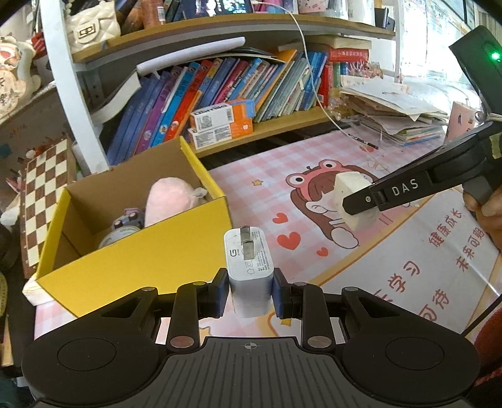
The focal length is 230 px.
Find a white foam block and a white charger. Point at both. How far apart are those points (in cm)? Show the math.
White foam block: pixel (347, 182), depth ~ 21.8 cm
White charger: pixel (250, 265), depth ~ 12.8 cm
Difference across the image ~ 11.4 cm
Depth difference = 21.8 - 12.8 = 9.0 cm
Distance = sqrt(difference across the image**2 + depth difference**2) = sqrt(11.4**2 + 9.0**2) = 14.5 cm
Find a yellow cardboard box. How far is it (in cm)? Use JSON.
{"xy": [180, 249], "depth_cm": 23.8}
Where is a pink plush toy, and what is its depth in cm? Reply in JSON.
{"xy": [171, 196], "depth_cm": 28.0}
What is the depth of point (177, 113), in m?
0.475
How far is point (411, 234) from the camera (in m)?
0.305
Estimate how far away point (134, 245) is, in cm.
20.7
